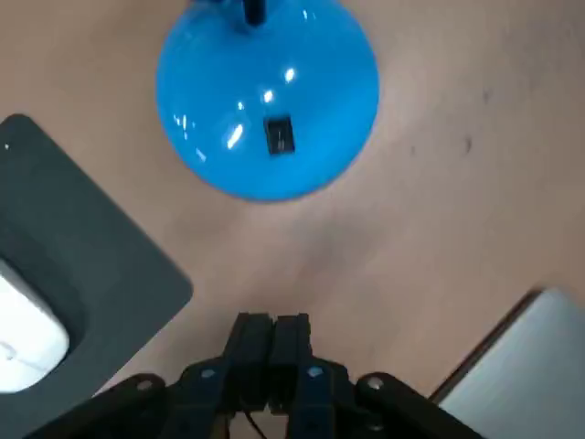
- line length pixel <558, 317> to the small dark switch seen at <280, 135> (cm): 21.5
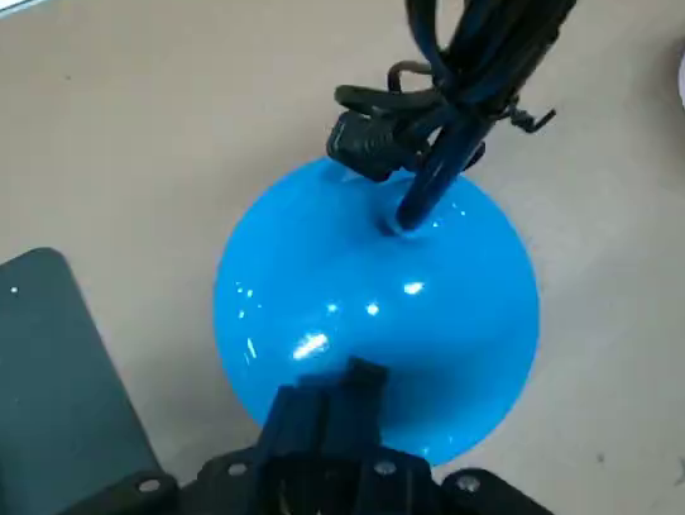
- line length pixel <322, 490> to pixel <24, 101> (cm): 22.7
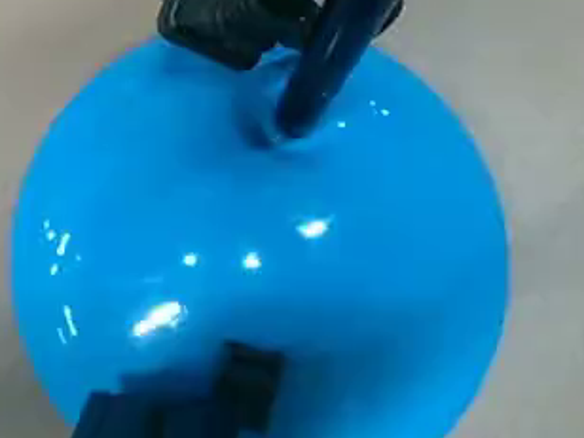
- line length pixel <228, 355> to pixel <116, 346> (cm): 3.0
